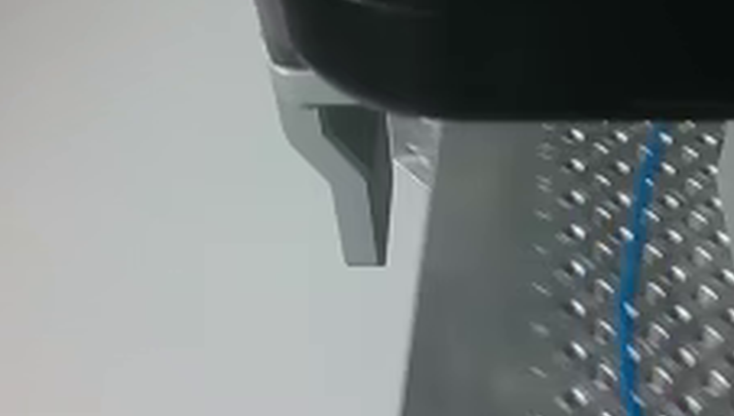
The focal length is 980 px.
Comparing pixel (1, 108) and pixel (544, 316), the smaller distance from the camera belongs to pixel (544, 316).
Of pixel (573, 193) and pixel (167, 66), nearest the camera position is pixel (573, 193).
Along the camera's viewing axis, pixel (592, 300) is 0.377 metres out.
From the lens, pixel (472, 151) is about 0.441 metres away.
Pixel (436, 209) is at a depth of 0.419 metres.
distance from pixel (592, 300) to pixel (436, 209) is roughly 0.080 metres
